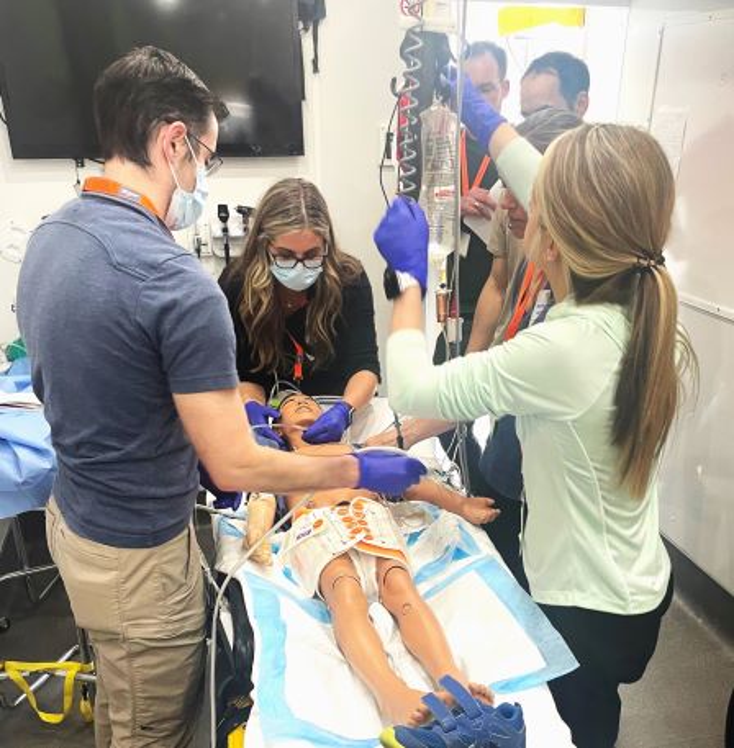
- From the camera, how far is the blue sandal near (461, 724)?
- The camera is separated from the blue sandal near (461, 724) by 1.64 metres.
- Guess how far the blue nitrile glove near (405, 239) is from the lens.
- The blue nitrile glove near (405, 239) is at a depth of 1.84 metres.
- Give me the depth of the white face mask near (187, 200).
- From the lens, the white face mask near (187, 200) is about 1.83 metres away.
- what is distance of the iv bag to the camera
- The iv bag is at a depth of 1.93 metres.
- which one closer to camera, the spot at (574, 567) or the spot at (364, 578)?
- Between the spot at (364, 578) and the spot at (574, 567), the nearer to the camera turns out to be the spot at (574, 567).
